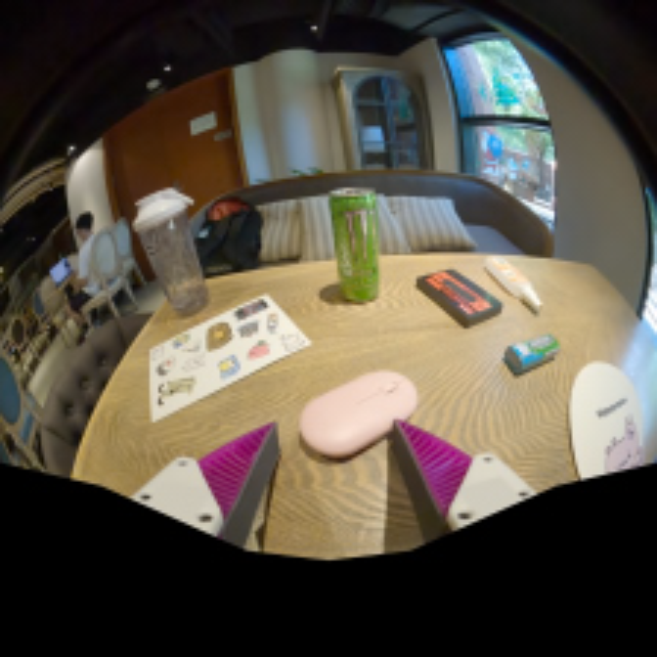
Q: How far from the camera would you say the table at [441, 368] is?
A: approximately 0.245m
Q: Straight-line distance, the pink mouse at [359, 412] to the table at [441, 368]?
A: approximately 0.106m
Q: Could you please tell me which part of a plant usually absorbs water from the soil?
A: The roots
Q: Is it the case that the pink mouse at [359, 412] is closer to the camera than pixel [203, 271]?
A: yes
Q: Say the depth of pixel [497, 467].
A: approximately 0.079m
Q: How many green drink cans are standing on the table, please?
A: There is one green can on the table.
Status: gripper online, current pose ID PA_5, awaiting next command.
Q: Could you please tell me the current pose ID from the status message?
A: The current pose ID is PA_5.
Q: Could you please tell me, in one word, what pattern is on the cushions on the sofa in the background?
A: Stripes
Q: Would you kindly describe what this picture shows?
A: A gripper reaches over a wooden table holding a computer mouse, a drink can, a clear cup, a sticker sheet and a few other small items, with a sofa and a window behind it.
